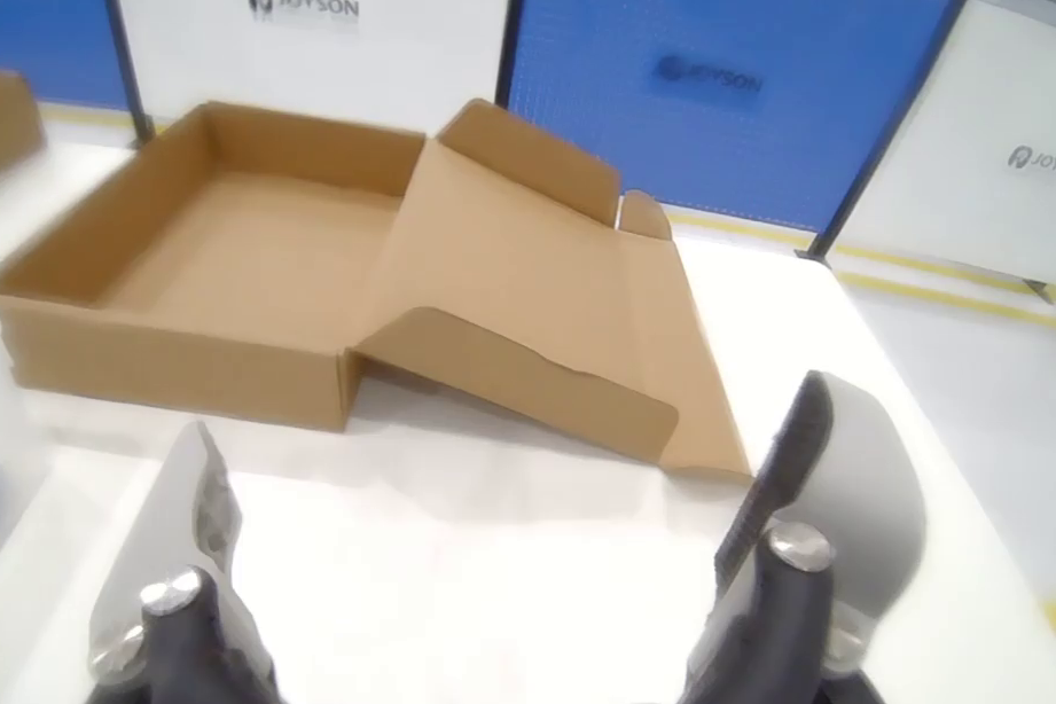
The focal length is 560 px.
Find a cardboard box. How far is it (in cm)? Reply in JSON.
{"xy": [255, 255], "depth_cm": 45.6}
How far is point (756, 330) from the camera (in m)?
0.487
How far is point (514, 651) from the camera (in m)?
0.267
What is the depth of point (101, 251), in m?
0.393
